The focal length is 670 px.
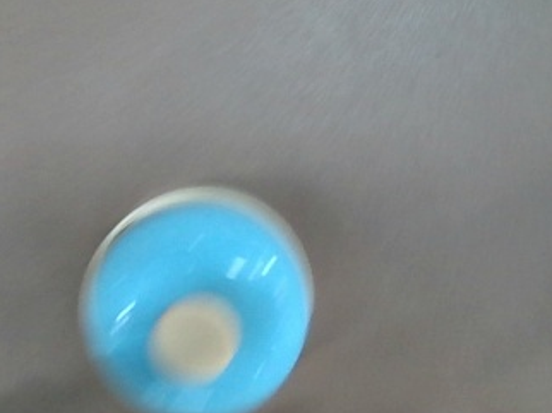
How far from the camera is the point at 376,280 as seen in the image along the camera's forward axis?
0.196 m

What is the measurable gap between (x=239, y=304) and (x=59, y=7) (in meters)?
0.098

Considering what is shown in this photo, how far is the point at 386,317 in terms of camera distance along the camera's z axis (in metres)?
0.197

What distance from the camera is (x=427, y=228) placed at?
7.68 inches

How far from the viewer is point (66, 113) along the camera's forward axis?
185mm

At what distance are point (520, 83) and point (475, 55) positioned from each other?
0.015 metres

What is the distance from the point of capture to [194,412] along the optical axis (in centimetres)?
16.1

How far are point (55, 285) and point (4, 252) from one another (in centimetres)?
1.8

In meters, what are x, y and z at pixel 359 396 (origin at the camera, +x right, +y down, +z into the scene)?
(0.024, 0.056, 0.199)

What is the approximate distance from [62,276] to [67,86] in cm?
5.5

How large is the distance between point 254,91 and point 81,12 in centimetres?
5.3

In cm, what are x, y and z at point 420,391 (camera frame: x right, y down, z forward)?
(4.3, 5.5, 20.0)

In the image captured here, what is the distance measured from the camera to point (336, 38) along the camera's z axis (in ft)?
0.617

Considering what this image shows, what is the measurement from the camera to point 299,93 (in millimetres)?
189

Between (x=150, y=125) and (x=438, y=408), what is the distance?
0.119 m

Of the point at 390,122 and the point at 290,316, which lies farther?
the point at 390,122

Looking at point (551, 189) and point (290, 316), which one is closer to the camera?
point (290, 316)

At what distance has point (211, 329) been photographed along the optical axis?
0.156 m

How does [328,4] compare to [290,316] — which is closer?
[290,316]

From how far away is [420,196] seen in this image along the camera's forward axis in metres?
0.194

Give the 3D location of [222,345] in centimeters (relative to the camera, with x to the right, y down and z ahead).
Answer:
(-1.3, 3.3, 15.6)
